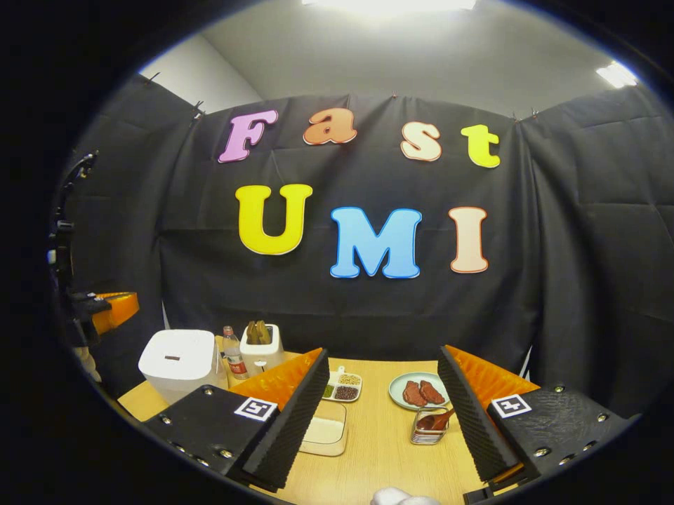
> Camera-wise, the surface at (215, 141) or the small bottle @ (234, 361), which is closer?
The small bottle @ (234, 361)
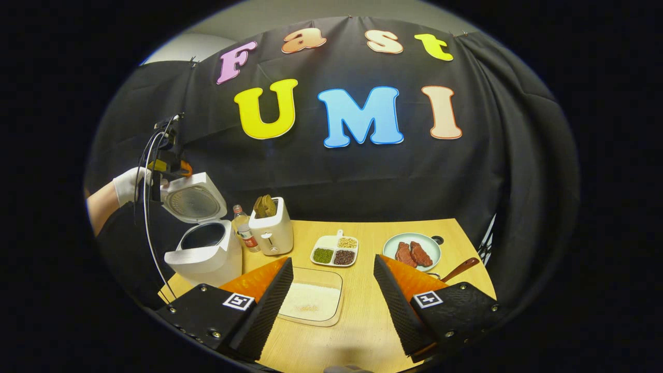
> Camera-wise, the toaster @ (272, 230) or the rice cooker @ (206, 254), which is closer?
The rice cooker
